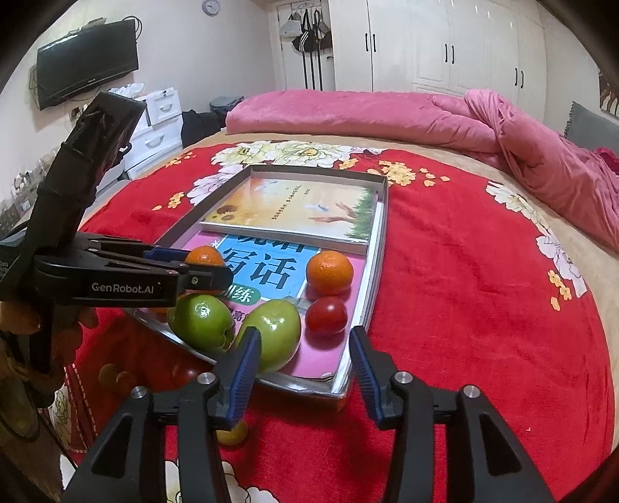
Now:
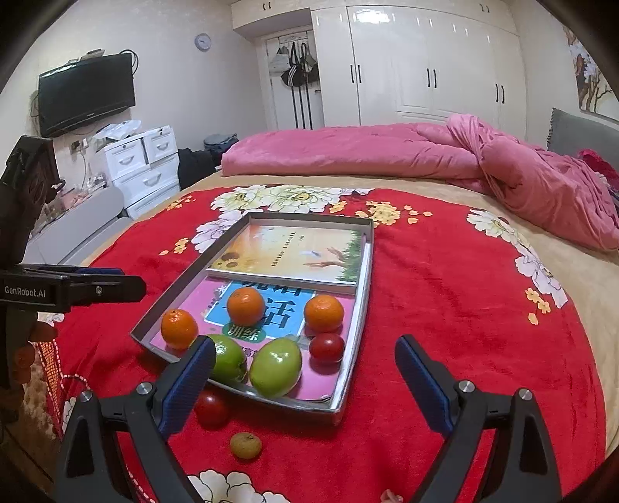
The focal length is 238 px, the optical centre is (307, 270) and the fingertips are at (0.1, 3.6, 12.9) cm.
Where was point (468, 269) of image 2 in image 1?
[490, 239]
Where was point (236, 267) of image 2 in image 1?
[233, 220]
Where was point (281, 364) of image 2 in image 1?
[275, 332]
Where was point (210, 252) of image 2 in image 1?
[205, 205]
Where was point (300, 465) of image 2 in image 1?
[294, 456]
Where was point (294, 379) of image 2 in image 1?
[291, 351]
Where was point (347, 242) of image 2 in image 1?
[357, 199]
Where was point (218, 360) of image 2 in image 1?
[201, 324]
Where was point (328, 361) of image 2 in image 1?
[331, 331]
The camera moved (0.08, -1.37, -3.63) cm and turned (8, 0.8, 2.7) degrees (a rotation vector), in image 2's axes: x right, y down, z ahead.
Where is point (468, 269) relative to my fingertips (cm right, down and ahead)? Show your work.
In image 1: (490, 239)
Lens distortion: too large to triangulate
Depth ≈ 26.7 cm
Right of the camera ≈ 21.7 cm
Down from the camera ≈ -0.2 cm
Offset = (right, down, depth) − fingertips = (21.7, -0.2, 26.7) − (0.1, 3.6, 12.9) = (21.6, -3.8, 13.8) cm
Between the fingers? no
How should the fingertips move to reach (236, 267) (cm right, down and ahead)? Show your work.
In image 1: (233, 220)
Lens distortion: too large to triangulate
Depth ≈ 31.5 cm
Right of the camera ≈ -9.6 cm
Down from the camera ≈ -0.5 cm
Offset = (right, down, depth) − fingertips = (-9.6, -0.5, 31.5) − (0.1, 3.6, 12.9) = (-9.7, -4.1, 18.6) cm
Between the fingers? no
